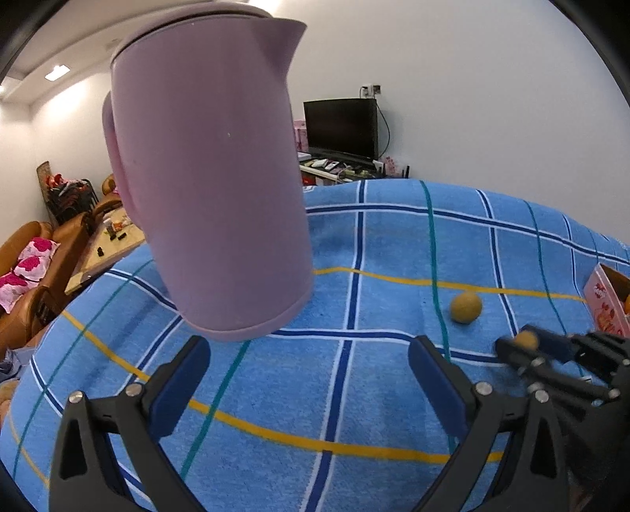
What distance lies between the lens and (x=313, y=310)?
199 millimetres

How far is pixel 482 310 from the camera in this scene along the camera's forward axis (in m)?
0.174

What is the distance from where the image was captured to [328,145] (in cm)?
177.4

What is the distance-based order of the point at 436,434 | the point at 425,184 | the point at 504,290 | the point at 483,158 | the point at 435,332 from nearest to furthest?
the point at 436,434 < the point at 435,332 < the point at 504,290 < the point at 425,184 < the point at 483,158

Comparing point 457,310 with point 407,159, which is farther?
point 407,159

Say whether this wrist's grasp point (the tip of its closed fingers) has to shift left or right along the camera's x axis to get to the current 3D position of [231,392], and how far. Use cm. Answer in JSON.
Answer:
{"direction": "left", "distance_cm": 5.2}

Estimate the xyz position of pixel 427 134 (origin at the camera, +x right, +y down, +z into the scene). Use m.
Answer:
(0.728, -0.830, 1.183)

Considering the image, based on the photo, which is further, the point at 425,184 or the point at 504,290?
the point at 425,184

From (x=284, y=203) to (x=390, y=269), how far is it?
0.126m

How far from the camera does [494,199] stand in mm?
223

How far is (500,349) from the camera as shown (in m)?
0.127

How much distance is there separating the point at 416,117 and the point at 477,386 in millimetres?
1613

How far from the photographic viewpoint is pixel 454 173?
115.5 centimetres

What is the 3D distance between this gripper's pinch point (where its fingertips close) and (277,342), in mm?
55

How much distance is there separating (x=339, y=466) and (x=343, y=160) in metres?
1.855

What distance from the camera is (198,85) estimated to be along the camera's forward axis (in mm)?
82

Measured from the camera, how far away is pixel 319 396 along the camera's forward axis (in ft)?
0.424

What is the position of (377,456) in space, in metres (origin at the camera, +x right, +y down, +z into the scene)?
(0.036, 0.099, 0.095)

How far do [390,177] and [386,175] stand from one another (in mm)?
38

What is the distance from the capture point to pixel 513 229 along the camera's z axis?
0.668 feet

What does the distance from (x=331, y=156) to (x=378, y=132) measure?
44.8 cm

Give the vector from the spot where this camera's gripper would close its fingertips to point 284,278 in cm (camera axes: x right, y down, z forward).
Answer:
(-1.8, -2.8, 4.4)

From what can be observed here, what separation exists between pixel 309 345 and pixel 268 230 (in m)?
0.084

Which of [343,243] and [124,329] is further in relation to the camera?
[343,243]

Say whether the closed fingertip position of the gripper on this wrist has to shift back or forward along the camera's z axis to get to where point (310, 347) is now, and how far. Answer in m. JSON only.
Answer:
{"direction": "forward", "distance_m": 0.032}

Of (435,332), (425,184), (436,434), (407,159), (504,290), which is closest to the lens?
(436,434)

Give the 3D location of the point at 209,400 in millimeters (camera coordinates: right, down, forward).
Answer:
(-67, 88, 135)
